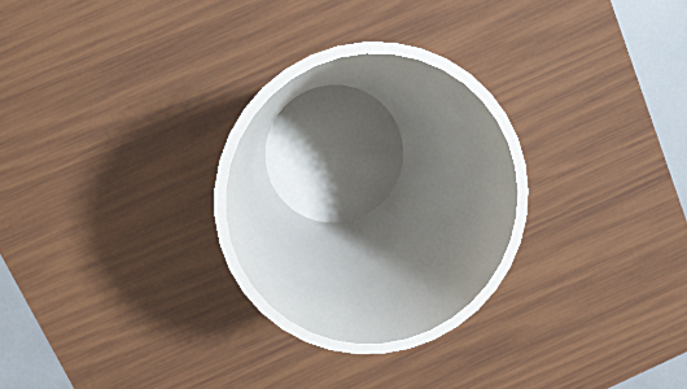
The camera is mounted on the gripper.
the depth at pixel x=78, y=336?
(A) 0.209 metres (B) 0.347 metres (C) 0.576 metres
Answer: B
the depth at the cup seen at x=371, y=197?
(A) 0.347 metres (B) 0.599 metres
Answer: A
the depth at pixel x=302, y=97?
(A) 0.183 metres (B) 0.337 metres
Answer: B
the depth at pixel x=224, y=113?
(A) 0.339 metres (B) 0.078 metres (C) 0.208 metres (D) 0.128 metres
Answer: A
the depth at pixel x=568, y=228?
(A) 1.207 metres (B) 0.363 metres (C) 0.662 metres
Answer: B
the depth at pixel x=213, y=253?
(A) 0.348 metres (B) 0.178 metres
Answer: A
